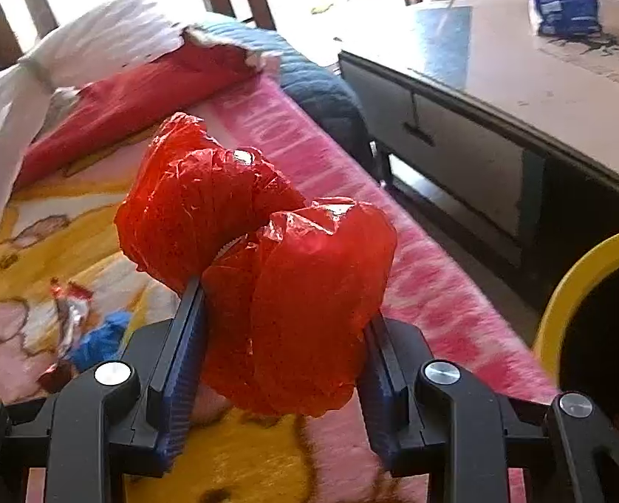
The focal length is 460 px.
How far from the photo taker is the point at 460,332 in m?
0.252

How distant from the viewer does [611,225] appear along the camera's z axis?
51.9 cm

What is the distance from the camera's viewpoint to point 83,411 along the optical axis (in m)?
0.067

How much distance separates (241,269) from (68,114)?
0.603 metres

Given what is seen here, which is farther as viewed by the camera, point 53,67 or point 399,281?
point 399,281

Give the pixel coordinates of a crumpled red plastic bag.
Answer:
(264, 266)

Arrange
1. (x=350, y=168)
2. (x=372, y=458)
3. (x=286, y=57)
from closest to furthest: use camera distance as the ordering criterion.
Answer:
1. (x=372, y=458)
2. (x=350, y=168)
3. (x=286, y=57)

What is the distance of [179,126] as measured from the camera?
16.6 centimetres

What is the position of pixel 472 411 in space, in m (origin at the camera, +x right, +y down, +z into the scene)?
(0.028, 0.029, 0.073)

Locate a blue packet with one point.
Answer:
[563,9]

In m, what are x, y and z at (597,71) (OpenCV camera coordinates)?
(0.519, -0.292, 0.643)

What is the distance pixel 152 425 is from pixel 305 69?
85.2 centimetres

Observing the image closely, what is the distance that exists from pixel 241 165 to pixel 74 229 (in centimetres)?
37.0

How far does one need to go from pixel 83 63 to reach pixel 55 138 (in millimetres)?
438

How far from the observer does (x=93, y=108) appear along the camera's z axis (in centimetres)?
55.8

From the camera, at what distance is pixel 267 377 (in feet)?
0.336

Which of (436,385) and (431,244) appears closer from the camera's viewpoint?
(436,385)

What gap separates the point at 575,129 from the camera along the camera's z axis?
559 mm

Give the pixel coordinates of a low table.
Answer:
(493,94)

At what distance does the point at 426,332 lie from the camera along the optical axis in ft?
0.847
